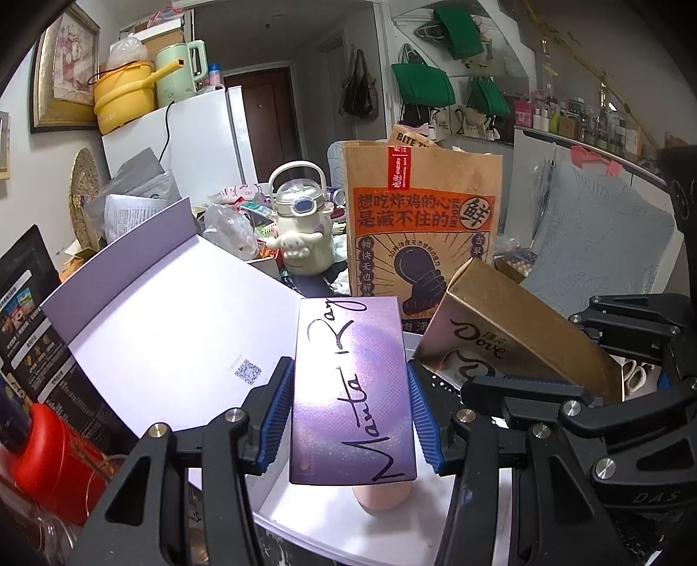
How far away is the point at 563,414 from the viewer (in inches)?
2.36

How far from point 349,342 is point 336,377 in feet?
0.06

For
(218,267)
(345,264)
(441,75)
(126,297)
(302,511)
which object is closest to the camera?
(302,511)

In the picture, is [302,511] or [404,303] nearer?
[302,511]

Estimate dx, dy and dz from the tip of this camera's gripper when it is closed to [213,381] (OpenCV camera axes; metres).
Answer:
(-0.115, 0.040, 0.071)

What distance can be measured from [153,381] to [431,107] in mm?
2060

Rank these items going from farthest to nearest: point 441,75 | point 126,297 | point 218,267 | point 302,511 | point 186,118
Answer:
point 441,75 > point 186,118 > point 218,267 > point 126,297 > point 302,511

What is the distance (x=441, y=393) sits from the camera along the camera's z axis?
90mm

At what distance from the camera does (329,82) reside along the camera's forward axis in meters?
2.09

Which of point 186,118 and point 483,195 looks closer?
point 483,195

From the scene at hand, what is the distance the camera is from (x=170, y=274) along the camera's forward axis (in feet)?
0.83

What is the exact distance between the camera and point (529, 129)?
3.501 ft

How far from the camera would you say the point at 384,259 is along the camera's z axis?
256 mm

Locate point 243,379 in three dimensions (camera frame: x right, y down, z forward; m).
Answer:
(-0.090, 0.074, 0.212)

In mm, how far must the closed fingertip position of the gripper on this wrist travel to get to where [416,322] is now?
183

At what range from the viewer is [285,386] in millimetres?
97

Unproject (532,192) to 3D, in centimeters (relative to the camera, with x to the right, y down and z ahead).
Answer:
(108.5, -60.2, 121.1)

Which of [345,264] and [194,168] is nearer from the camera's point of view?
[345,264]

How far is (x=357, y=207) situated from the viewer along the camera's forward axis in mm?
222

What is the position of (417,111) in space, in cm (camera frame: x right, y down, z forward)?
(48.7, -128.0, 150.0)

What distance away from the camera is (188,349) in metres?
0.21

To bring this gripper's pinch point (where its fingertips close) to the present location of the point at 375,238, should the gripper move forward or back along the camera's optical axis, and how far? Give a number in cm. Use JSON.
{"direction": "forward", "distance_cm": 11.2}

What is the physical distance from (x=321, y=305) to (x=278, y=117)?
12.755ft

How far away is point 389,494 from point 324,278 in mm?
362

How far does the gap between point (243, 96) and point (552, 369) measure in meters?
3.92

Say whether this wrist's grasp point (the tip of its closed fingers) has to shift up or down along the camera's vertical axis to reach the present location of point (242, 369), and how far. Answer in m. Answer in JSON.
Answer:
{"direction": "down", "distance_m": 0.031}

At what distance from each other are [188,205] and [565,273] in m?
0.89
